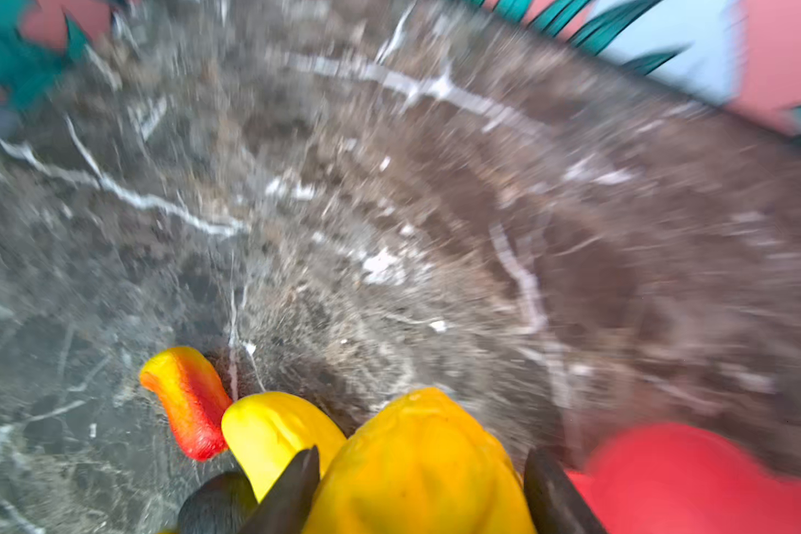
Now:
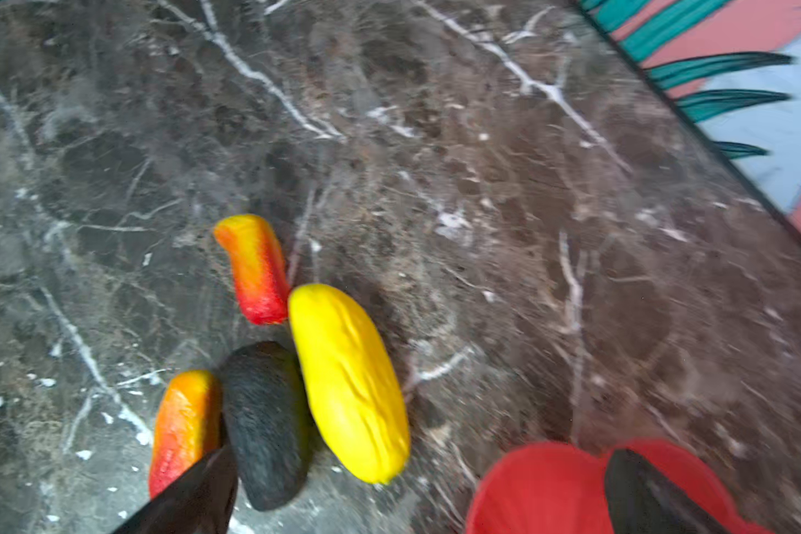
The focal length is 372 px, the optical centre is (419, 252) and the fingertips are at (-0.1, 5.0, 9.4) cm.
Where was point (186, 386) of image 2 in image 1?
out of view
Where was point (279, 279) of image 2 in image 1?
[213, 404]
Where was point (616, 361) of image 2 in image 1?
[593, 340]
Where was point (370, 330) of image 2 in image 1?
[317, 420]
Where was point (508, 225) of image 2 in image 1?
[437, 243]
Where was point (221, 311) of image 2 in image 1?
[177, 454]
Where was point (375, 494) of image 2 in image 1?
out of view
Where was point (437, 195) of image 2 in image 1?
[356, 243]
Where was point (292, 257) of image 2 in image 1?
[231, 369]
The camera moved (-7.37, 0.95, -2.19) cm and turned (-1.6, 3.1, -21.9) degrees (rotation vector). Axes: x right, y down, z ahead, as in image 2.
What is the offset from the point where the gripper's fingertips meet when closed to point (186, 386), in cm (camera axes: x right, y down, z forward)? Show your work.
Same point in image 1: out of view, so can't triangulate
Depth by eye ≈ 22.8 cm
Right of the camera ≈ -14.3 cm
Down from the camera ≈ 7.6 cm
Offset = (right, down, depth) - fingertips = (-14.3, 7.6, 22.8) - (-0.1, 5.0, 9.4) = (-14.2, 2.6, 13.4) cm
If I closed now, would that point be between the fingertips? no
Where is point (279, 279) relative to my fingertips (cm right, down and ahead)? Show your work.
Same point in image 1: (213, 404)
Lens distortion: small
Without the rotation = (213, 404) rotated by (1.6, -3.1, 21.9) degrees = (146, 304)
Parallax in x = 146 - 279 = -133 px
Pixels from centre = 146 - 419 = -273 px
Depth = (focal length × move right - pixels from centre × move ahead) / parallax = (372 × (-7.37) - (-273) × (-2.19)) / (-133) = (-2741.64 - 597.87) / (-133) = -3339.51 / (-133) = 25.1 cm
Right of the camera = (x - centre x) × depth / focal length = (279 - 419) × 25.1 / 372 = -9.4 cm
Down from the camera = (y - centre y) × depth / focal length = (279 - 252) × 25.1 / 372 = 1.8 cm
Offset = (right, down, depth) - fingertips = (-9.4, 1.8, 25.1) - (-0.1, 5.0, 9.4) = (-9.3, -3.2, 15.7) cm
If I closed now, would that point be between the fingertips? no
